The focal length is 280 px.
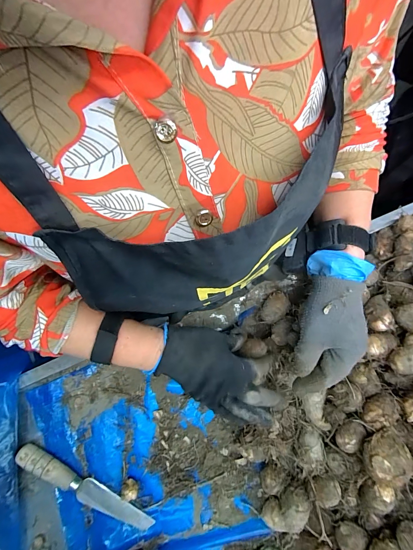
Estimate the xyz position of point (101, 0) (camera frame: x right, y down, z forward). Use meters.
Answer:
(-0.043, -0.114, 0.116)

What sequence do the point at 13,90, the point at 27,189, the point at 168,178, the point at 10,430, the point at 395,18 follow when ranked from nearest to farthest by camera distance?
the point at 13,90 < the point at 27,189 < the point at 168,178 < the point at 395,18 < the point at 10,430

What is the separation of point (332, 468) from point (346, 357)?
0.155 meters

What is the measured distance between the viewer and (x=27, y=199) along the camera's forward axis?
0.153 meters

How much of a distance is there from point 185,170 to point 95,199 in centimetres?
5.7

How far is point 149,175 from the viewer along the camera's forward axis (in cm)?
16.9

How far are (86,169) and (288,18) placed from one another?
0.128m

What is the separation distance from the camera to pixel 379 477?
0.293 meters

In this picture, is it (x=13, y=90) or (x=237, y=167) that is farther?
(x=237, y=167)

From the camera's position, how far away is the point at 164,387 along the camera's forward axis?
0.420 m

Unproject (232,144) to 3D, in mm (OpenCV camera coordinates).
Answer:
(16, -79, 169)

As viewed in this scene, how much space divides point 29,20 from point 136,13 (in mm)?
46

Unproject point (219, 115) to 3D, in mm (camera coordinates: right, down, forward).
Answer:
(7, -89, 156)

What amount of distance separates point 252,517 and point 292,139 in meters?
0.473

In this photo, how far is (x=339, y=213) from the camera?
11.84 inches

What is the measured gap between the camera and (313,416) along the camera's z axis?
0.362 meters

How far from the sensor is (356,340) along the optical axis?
0.282 meters

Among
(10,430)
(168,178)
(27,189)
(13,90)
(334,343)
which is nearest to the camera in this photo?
(13,90)

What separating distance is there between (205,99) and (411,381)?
406 mm

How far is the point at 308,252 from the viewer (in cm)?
33.6

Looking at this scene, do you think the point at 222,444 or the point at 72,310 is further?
the point at 222,444

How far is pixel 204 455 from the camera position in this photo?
1.316 feet

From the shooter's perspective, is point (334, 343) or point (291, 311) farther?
point (291, 311)
